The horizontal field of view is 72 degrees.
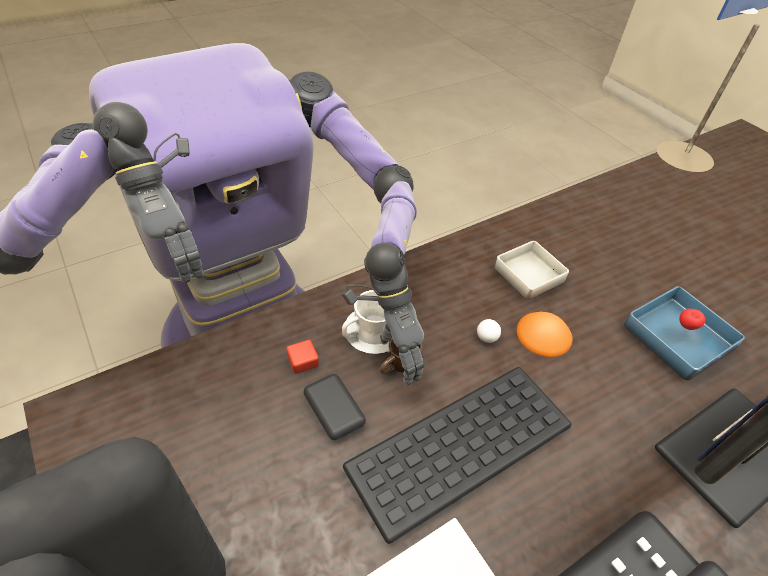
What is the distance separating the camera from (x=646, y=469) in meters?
0.995

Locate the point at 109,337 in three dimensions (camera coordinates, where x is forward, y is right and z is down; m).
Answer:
(2.026, -1.051, 0.190)

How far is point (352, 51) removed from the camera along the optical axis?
383.2 centimetres

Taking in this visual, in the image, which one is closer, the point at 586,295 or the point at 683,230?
the point at 586,295

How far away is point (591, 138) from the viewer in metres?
3.199

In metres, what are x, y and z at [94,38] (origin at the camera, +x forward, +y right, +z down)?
(3.748, -2.051, -1.767)

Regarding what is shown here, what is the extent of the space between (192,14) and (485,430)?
4.278 metres

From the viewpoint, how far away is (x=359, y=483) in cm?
92.9

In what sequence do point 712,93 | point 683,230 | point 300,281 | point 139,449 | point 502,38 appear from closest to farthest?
1. point 139,449
2. point 683,230
3. point 300,281
4. point 712,93
5. point 502,38

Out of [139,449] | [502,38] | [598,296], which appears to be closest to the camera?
[139,449]

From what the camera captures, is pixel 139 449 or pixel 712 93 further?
pixel 712 93

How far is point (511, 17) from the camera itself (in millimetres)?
4439

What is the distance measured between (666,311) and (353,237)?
4.915 ft

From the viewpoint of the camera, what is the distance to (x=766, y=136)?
1859mm

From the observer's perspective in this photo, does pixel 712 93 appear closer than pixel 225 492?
No

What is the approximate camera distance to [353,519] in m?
0.904

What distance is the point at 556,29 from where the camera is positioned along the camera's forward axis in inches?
169.93

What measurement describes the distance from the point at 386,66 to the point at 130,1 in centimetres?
215.7

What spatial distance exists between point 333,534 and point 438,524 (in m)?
0.179

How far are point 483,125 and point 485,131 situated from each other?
0.068m

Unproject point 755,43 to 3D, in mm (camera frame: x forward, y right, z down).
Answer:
(2787, 1957, -1288)

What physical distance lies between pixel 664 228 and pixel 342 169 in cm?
176.0

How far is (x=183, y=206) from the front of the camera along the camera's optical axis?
1155 mm
